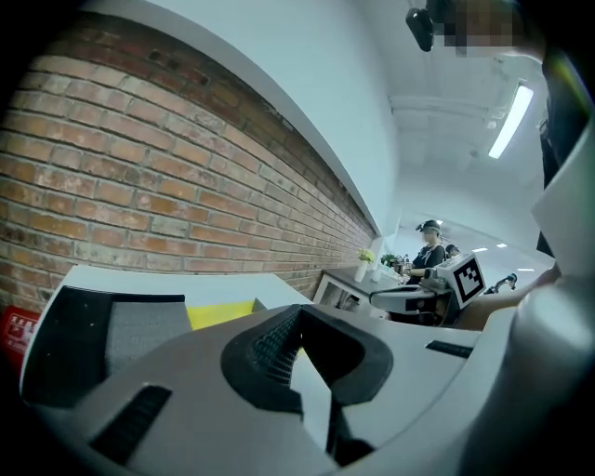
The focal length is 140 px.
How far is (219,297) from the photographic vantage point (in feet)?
1.235

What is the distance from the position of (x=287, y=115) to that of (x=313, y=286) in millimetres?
1166

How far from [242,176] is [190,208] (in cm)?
20.7

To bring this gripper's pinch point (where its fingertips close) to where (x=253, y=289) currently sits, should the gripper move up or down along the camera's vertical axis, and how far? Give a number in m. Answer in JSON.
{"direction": "down", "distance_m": 0.147}

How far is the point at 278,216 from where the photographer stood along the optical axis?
0.644 m

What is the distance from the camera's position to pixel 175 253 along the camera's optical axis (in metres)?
0.360

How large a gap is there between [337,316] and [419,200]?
11.117ft

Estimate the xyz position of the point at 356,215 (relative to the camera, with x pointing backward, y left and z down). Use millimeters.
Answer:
(-1419, -622, -233)

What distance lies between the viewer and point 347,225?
1.310 m

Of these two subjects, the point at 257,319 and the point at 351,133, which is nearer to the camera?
the point at 257,319

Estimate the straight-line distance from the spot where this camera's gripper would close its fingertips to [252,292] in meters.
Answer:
0.435

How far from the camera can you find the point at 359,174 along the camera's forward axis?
0.865m

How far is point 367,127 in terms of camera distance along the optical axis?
0.781 m

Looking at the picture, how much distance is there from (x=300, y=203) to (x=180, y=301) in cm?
64.9

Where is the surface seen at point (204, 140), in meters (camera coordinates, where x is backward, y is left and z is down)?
(-0.325, 0.281, -0.289)

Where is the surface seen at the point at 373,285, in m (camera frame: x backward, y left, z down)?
(-1.186, -0.705, 0.459)

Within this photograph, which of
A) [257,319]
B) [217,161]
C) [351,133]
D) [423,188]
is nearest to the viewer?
[257,319]

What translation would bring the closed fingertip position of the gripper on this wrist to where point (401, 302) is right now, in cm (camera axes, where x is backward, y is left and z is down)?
(-6.2, -14.7, 4.5)

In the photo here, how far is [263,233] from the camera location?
2.007 ft

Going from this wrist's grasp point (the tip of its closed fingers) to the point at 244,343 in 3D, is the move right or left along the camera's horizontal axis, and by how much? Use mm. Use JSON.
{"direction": "left", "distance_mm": 32}

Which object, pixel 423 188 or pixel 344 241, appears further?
pixel 423 188

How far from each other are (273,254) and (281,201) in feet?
0.866

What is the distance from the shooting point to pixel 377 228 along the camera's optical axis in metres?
1.921

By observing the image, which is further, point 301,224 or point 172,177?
point 301,224

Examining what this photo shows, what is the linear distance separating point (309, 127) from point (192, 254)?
630mm

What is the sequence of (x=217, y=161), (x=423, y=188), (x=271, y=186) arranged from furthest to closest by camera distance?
(x=423, y=188) > (x=271, y=186) > (x=217, y=161)

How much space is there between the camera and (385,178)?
1500 millimetres
